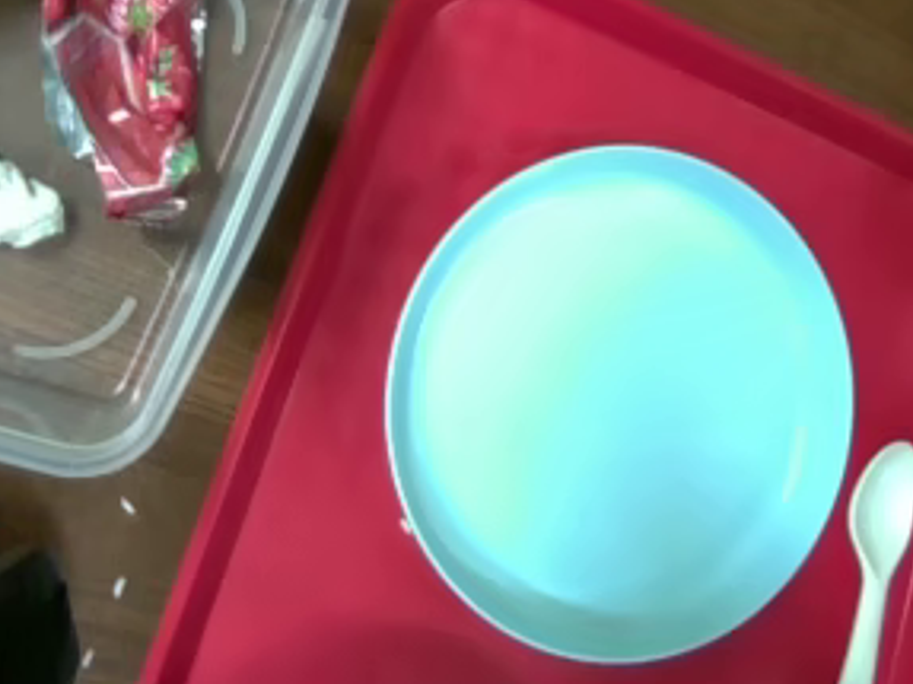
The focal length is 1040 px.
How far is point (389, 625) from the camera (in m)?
0.354
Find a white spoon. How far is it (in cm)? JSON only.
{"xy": [885, 488], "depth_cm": 42.4}
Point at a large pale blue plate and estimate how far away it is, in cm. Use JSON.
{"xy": [618, 367], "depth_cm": 39.4}
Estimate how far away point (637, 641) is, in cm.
37.2
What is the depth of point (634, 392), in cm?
39.5
